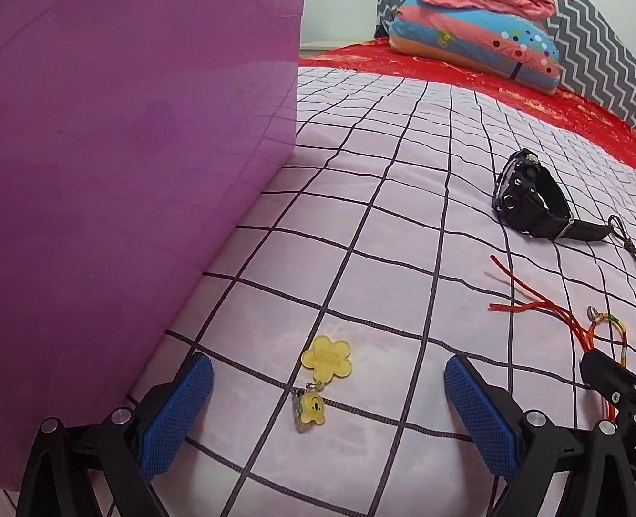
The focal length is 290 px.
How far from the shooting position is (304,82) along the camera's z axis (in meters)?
0.44

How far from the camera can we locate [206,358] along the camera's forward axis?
10.4 cm

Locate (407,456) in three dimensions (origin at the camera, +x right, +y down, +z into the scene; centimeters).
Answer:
(3.2, 7.2, 8.6)

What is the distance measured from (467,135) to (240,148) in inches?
10.11

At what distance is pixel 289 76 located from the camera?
174mm

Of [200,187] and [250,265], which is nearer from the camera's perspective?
[200,187]

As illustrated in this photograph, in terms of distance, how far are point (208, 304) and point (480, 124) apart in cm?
37.8

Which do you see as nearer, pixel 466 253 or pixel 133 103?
pixel 133 103

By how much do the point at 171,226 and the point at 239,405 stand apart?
80 millimetres

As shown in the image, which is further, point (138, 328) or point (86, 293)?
point (138, 328)

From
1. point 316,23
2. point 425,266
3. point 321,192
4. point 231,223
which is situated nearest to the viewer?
point 425,266

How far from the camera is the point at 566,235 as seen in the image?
6.56 inches

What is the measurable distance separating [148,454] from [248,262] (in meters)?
0.11

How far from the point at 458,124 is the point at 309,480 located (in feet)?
1.21

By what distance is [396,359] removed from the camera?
11.4cm

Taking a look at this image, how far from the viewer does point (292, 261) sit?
0.15 metres

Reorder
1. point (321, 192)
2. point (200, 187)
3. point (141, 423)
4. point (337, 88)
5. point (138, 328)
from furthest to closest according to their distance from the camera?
point (337, 88) > point (321, 192) > point (200, 187) > point (138, 328) > point (141, 423)

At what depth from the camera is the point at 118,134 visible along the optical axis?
7.0 centimetres

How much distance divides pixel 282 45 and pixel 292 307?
0.16m

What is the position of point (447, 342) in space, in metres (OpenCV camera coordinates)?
(0.058, 0.037, 0.118)

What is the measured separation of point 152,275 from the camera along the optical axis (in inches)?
4.33

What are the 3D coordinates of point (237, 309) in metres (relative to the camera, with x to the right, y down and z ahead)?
(-0.038, 0.024, 0.134)

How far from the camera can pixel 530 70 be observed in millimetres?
625
